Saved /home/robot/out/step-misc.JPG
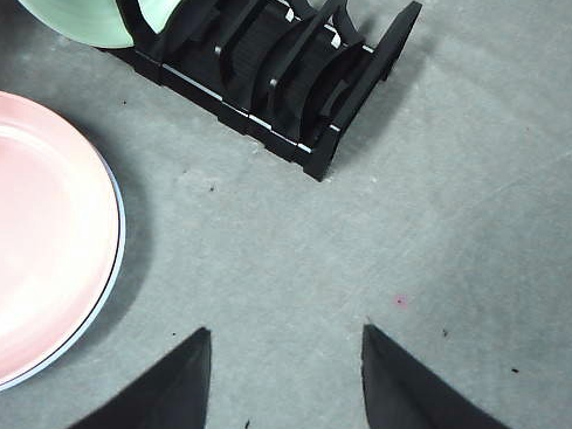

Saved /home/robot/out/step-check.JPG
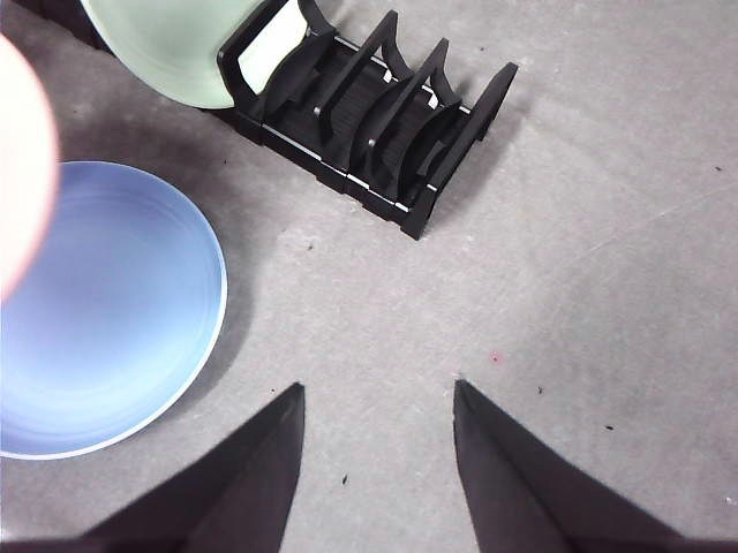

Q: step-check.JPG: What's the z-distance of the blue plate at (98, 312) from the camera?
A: 35.9 centimetres
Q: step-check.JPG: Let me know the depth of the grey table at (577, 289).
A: 39.5 centimetres
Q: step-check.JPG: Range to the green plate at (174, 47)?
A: 36.0 centimetres
